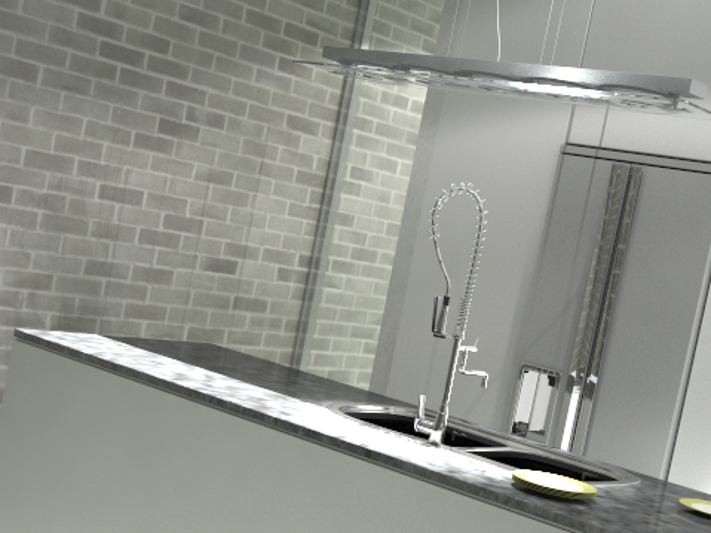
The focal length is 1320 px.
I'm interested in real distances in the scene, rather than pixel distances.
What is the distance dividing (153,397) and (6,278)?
6.48 ft

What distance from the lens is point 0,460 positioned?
4457mm

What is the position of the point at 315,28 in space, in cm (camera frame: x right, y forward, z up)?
(-20, 685, 121)

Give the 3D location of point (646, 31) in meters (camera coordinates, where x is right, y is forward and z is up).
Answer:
(1.14, 5.18, 0.92)

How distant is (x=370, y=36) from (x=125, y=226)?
1746 mm

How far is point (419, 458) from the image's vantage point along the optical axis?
3418 mm

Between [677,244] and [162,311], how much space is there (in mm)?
2609

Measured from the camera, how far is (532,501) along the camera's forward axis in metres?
3.11

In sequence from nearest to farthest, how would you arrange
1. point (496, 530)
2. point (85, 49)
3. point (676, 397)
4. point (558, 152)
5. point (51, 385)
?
point (496, 530) < point (51, 385) < point (676, 397) < point (558, 152) < point (85, 49)

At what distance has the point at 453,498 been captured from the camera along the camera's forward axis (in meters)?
3.23

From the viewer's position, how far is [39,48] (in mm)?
5667

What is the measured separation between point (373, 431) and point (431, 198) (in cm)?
223

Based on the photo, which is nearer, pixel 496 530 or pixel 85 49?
pixel 496 530

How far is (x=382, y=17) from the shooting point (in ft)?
22.8

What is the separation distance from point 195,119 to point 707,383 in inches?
110

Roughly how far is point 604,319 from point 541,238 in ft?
1.62

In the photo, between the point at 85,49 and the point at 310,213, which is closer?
the point at 85,49

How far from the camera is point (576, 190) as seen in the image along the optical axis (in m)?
5.27

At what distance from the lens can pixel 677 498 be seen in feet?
11.7

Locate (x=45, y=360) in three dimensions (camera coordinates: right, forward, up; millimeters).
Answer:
(-1015, 4350, -309)

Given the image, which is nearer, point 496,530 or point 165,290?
point 496,530

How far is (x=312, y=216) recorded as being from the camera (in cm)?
706

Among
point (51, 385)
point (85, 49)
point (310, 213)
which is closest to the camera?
point (51, 385)
